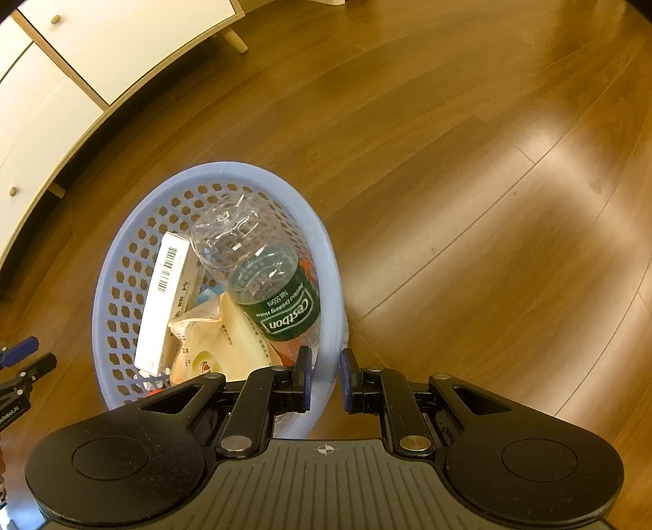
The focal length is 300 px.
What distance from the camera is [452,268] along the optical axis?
35.2 centimetres

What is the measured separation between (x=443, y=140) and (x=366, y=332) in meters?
0.31

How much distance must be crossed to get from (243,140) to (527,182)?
45.7 centimetres

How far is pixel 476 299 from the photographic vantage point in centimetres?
33.9

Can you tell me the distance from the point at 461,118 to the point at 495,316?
0.32 m

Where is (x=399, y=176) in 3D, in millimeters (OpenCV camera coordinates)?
(95, -147, 395)

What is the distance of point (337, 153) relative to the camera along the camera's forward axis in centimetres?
42.1

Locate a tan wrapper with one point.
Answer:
[228, 347]

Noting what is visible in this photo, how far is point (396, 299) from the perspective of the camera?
354 millimetres

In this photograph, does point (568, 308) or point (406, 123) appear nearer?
point (568, 308)

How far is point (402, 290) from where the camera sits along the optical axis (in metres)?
0.35

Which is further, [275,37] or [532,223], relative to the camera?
[275,37]

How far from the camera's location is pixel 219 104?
498 mm

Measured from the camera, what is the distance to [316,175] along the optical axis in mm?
415

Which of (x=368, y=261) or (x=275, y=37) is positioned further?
(x=275, y=37)

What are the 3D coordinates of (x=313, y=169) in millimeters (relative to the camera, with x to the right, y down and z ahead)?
(-25, -163, 418)

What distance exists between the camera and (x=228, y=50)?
56.0cm

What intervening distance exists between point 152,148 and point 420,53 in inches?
22.71

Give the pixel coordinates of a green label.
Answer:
(281, 302)
